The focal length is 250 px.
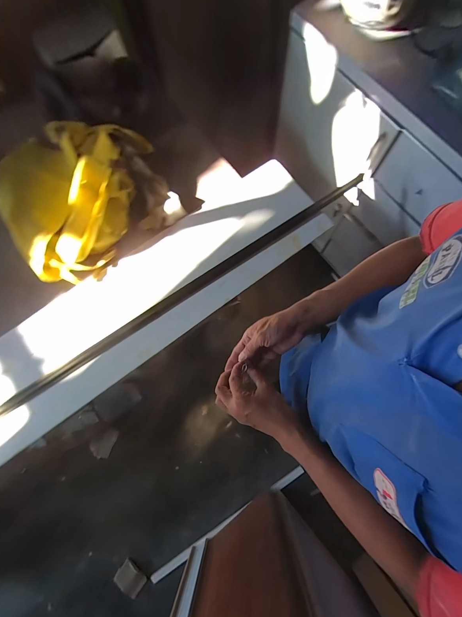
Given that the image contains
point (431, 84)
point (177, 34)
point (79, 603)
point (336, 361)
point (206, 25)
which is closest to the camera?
point (336, 361)

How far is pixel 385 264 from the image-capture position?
1.368 feet

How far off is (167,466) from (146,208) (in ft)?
3.966

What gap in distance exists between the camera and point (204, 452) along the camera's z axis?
1253 millimetres

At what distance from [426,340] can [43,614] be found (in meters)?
1.972

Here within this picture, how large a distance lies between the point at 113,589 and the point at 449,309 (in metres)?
1.881

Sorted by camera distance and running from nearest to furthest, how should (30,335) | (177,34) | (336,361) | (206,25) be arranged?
(336,361), (30,335), (206,25), (177,34)

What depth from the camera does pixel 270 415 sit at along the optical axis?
0.384 metres

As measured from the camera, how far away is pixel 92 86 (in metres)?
0.697

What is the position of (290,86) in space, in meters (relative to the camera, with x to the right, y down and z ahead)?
(0.199, -0.717, 0.889)

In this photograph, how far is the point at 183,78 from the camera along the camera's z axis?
102.8 centimetres

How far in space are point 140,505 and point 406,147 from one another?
1.850 meters

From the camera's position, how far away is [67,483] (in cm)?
124.7

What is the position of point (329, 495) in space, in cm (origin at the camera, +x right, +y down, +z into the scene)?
(14.5, 27.5, 34.4)

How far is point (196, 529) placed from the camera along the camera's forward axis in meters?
1.192

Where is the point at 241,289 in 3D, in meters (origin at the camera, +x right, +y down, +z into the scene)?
(0.028, -0.043, 0.661)

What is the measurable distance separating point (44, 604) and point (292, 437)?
5.670 ft

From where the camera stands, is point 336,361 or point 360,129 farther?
point 360,129

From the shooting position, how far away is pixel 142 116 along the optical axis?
0.727 metres

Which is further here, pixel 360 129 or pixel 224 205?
pixel 360 129

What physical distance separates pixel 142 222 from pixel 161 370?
71.5 cm

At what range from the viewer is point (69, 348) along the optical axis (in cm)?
60.1
